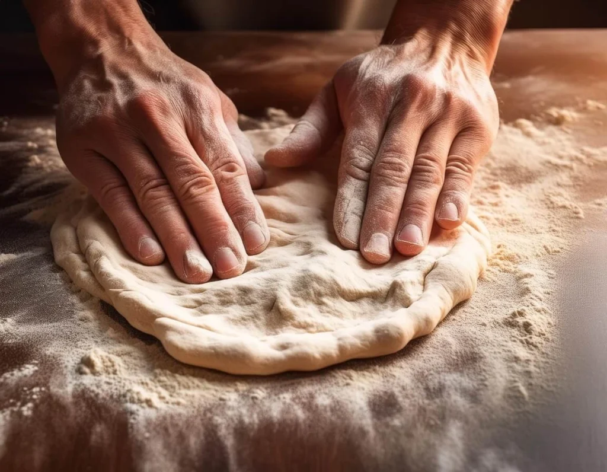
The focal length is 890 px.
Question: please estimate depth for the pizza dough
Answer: Roughly 617 mm from the viewpoint.

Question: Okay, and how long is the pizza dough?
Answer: around 285 mm

